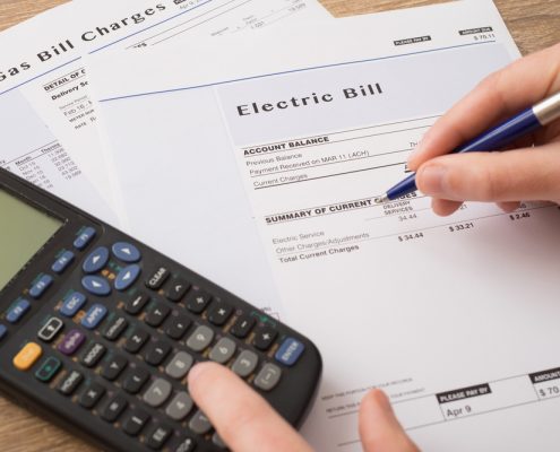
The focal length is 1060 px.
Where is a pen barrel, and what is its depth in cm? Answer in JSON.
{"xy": [481, 145], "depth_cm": 42.6}
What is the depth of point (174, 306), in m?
0.400
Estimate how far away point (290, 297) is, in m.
0.420
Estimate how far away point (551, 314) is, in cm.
41.8
